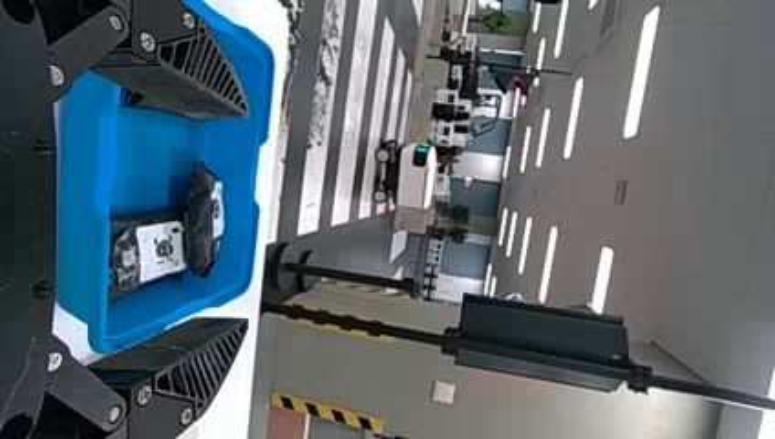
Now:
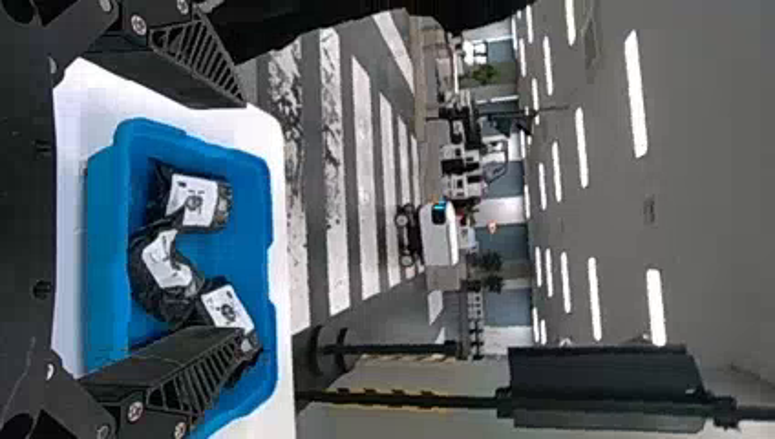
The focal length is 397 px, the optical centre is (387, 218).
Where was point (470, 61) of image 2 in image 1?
[484, 3]
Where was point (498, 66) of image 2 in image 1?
[510, 15]
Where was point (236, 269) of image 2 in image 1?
[225, 163]
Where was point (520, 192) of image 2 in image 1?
[502, 152]
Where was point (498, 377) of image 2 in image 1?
[448, 319]
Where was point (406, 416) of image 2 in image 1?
[356, 339]
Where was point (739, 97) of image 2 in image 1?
[737, 98]
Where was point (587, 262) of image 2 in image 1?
[549, 230]
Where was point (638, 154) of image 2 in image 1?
[626, 135]
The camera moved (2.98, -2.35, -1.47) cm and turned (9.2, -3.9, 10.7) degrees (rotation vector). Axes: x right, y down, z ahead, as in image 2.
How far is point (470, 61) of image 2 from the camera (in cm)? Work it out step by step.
Match in image 1: (484, 3)
Lens distortion: small
Without the rotation = (484, 3) rotated by (-9.2, 3.9, -10.7) degrees = (471, 61)
Disparity in x = 471 - 470 = 1 px, too small to triangulate
Depth ≈ 968.2 cm
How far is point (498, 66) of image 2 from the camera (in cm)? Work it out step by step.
Match in image 1: (510, 15)
Lens distortion: small
Without the rotation = (510, 15) rotated by (-9.2, 3.9, -10.7) degrees = (498, 66)
Disparity in x = 498 - 498 = 0 px, too small to triangulate
Depth ≈ 953.8 cm
